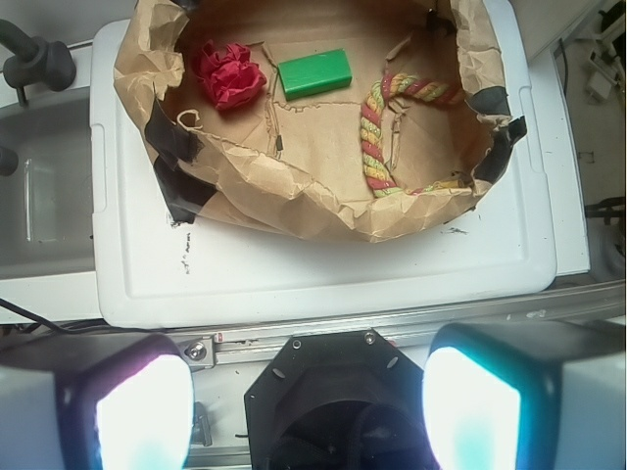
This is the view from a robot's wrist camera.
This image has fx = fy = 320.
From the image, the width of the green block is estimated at 4 centimeters.
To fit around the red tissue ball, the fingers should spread 5 centimeters.
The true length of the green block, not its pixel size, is 6 centimeters.
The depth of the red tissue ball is 26 centimeters.
